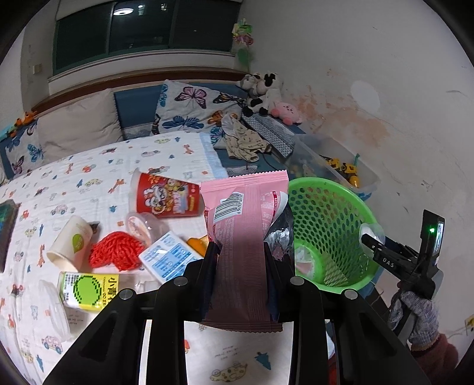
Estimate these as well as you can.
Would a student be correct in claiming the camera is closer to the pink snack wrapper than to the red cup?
yes
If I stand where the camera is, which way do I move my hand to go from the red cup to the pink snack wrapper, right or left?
right
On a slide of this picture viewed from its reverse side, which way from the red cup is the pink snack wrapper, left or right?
left
